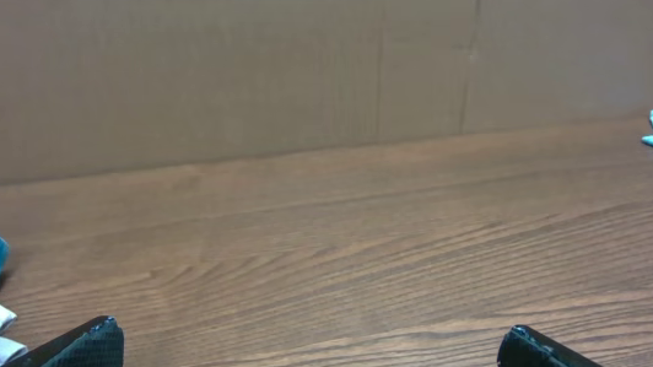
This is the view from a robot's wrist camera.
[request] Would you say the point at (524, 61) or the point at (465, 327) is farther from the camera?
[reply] I'd go with the point at (524, 61).
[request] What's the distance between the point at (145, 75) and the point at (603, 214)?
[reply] Somewhere around 586 millimetres.
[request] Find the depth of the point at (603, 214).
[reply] The camera is 448 millimetres from the point at (603, 214).
